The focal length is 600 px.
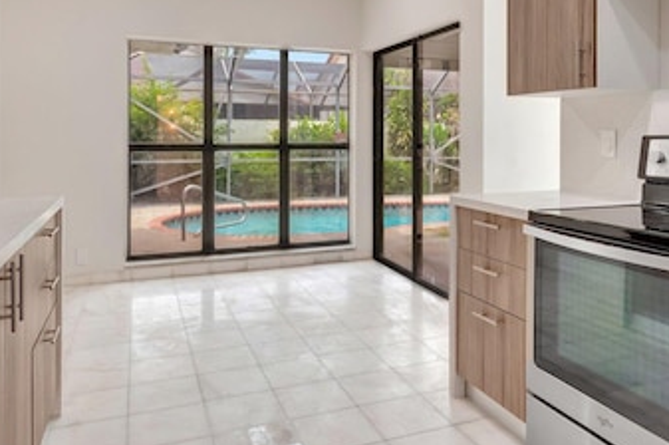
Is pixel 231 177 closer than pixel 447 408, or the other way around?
pixel 447 408

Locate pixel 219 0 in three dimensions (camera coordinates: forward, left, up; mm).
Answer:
(5137, 990, 1937)

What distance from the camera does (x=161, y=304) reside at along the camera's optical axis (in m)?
4.53

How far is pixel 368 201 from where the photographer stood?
569cm

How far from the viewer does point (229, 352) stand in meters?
3.52

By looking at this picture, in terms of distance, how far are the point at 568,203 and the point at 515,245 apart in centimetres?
32

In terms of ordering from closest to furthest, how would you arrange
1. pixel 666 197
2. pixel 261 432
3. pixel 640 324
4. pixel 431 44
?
pixel 640 324 < pixel 666 197 < pixel 261 432 < pixel 431 44

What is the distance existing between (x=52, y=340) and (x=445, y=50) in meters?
3.19

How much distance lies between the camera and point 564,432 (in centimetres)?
208

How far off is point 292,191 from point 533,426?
3745 mm

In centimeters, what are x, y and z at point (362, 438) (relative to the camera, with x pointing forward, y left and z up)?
(254, -12, -85)

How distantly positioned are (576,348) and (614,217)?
18.0 inches

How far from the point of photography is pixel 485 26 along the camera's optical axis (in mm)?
3582

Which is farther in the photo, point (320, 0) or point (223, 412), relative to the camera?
point (320, 0)

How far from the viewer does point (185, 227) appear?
5.51 m

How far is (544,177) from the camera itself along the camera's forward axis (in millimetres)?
3894

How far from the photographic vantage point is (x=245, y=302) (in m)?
4.51

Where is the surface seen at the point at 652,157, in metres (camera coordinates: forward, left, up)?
(2.28, -1.28, 0.26)

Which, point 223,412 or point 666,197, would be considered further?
point 223,412

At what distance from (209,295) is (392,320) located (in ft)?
4.99

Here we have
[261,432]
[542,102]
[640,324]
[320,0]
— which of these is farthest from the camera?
[320,0]

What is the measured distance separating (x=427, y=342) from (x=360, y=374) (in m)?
0.60

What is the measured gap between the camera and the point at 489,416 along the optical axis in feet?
8.79
